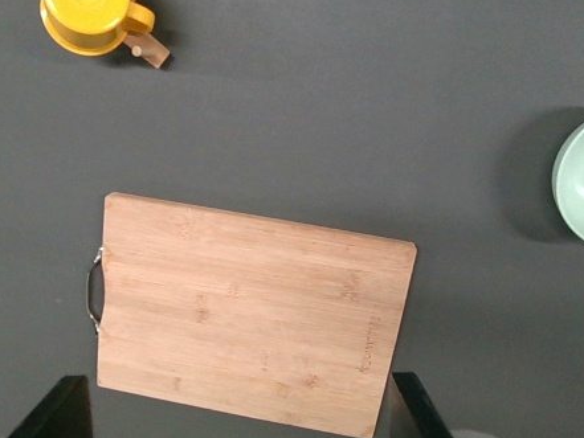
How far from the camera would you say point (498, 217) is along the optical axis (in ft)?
1.726

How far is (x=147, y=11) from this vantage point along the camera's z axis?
435mm

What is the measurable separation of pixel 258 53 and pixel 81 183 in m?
0.238

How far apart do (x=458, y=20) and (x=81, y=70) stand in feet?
1.232

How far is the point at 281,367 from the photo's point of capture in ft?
1.894

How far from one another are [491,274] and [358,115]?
0.217 metres

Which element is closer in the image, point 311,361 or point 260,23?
point 260,23

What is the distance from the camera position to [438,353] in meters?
0.570

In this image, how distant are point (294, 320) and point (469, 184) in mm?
231

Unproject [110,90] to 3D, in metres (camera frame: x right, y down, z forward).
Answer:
(-0.188, -0.133, 0.521)

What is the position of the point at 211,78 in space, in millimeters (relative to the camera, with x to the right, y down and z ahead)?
(-81, -141, 510)

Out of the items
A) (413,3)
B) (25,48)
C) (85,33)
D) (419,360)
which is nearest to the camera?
(85,33)

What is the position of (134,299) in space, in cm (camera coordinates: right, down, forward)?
(-17.7, 9.1, 57.0)

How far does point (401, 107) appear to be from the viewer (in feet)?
1.655

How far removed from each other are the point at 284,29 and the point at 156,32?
0.127m

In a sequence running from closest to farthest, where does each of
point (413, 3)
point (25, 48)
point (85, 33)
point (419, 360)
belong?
1. point (85, 33)
2. point (413, 3)
3. point (25, 48)
4. point (419, 360)

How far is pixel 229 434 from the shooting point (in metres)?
0.618

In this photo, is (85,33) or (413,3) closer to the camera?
(85,33)

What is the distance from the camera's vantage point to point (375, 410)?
583 millimetres

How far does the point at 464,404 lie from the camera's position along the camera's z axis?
1.916 ft

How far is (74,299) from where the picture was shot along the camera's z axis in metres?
0.589

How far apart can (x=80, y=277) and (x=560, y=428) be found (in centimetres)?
56.9

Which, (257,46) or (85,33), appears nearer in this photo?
(85,33)
